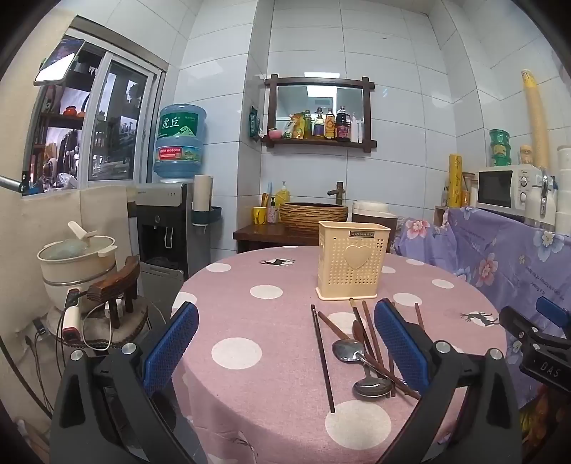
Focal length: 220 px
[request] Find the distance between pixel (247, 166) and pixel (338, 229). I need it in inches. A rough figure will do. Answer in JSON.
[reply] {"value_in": 39}
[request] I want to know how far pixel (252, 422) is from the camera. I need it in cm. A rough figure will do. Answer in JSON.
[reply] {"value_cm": 16}
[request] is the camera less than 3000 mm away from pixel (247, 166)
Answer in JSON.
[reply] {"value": true}
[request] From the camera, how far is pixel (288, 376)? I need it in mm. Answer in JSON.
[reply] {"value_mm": 235}
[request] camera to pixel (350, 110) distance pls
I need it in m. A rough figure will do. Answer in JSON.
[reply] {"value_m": 1.31}
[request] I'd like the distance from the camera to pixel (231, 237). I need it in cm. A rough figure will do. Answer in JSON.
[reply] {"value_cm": 119}
